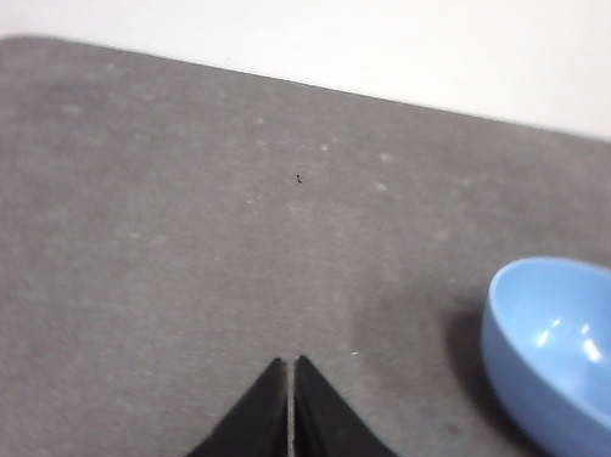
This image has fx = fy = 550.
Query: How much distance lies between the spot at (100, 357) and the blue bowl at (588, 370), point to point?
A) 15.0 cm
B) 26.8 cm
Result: B
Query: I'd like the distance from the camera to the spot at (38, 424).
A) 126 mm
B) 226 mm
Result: B
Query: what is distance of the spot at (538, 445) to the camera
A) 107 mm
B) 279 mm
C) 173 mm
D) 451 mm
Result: B
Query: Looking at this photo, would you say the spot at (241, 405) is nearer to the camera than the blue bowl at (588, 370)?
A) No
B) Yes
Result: B
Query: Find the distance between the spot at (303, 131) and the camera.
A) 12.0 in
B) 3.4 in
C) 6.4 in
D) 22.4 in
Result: D
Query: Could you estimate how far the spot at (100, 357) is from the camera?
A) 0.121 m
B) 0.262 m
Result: B
